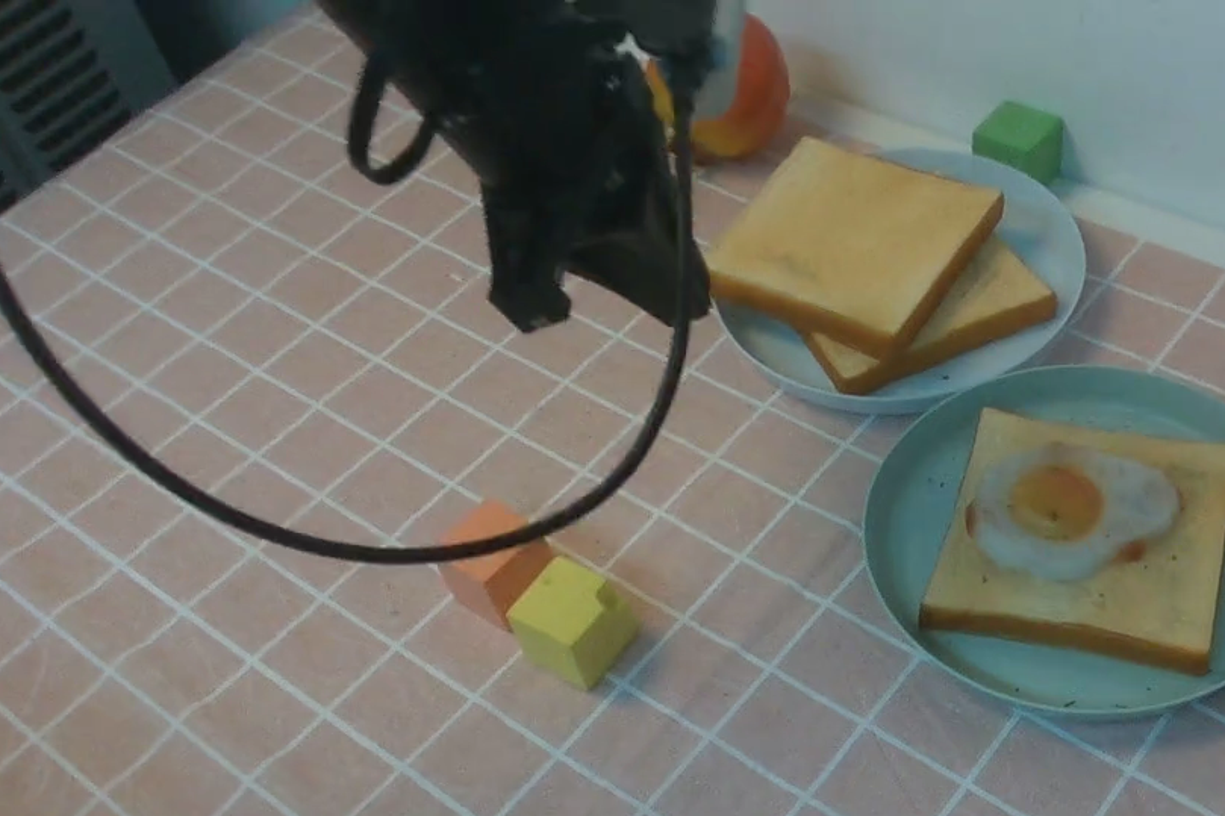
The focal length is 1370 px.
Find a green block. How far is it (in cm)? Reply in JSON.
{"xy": [1018, 138], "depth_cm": 72.6}
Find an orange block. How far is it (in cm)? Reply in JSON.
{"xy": [477, 582], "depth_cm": 57.5}
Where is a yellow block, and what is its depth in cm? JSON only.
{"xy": [571, 621], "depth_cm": 55.5}
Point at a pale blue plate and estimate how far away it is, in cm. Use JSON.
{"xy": [1050, 227], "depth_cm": 70.9}
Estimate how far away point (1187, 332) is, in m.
0.67
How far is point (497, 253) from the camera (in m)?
0.48
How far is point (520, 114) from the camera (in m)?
0.45
